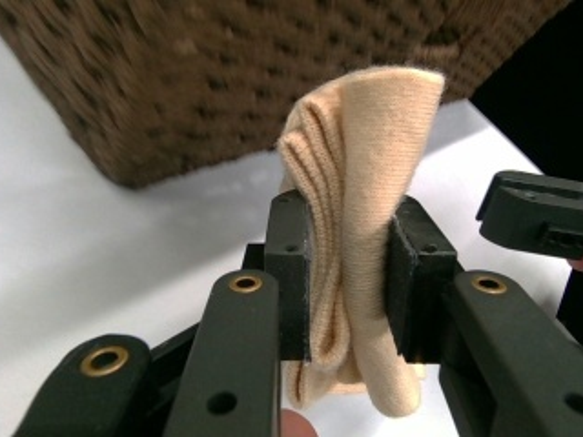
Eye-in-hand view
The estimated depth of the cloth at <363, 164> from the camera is 9.1cm.
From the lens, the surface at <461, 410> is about 6.8cm away.
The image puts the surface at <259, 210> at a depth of 18.1cm.
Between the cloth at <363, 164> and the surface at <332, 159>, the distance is 1.0cm.
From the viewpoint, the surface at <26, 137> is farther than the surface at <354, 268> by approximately 4.8cm.
